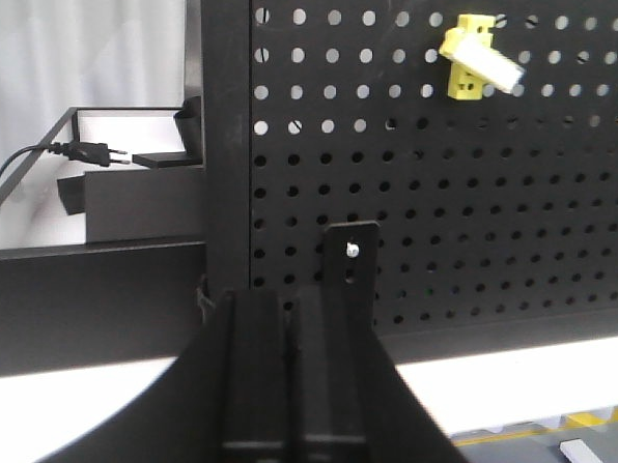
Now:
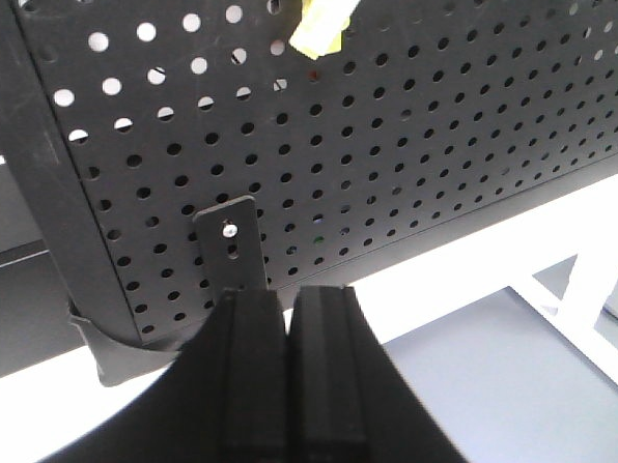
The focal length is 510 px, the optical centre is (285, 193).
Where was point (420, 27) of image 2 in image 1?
[549, 102]
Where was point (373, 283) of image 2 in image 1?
[475, 364]
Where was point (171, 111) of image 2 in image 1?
[332, 124]
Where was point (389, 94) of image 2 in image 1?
[515, 157]
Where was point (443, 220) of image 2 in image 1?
[553, 311]
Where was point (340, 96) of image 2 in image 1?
[471, 147]
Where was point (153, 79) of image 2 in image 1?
[327, 94]
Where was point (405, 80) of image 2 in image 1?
[532, 147]
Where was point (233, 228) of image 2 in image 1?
[356, 249]
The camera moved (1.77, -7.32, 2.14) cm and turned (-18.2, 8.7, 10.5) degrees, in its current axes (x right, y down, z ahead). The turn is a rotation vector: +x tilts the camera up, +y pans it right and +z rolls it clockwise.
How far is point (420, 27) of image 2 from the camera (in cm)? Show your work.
In image 1: (549, 102)
Lens distortion: small
Without the rotation = (549, 102) rotated by (18.2, -8.7, -10.5) degrees = (447, -114)
Parallax in y = -114 − 27 = -141 px
Pixels from centre = -114 − 193 = -307 px
Depth = (focal length × move down − pixels from centre × move ahead) ÷ parallax = (510 × (-7.32) − (-307) × 2.14) ÷ (-141) = (-3733.2 − (-656.98)) ÷ (-141) = -3076.22 ÷ (-141) = 21.8 cm
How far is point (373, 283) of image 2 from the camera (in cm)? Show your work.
In image 1: (475, 364)
Lens distortion: small
Without the rotation = (475, 364) rotated by (18.2, -8.7, -10.5) degrees = (396, 166)
Parallax in y = 166 − 283 = -117 px
Pixels from centre = 166 − 193 = -27 px
Depth = (focal length × move down − pixels from centre × move ahead) ÷ parallax = (510 × (-7.32) − (-27) × 2.14) ÷ (-117) = (-3733.2 − (-57.78)) ÷ (-117) = -3675.42 ÷ (-117) = 31.4 cm
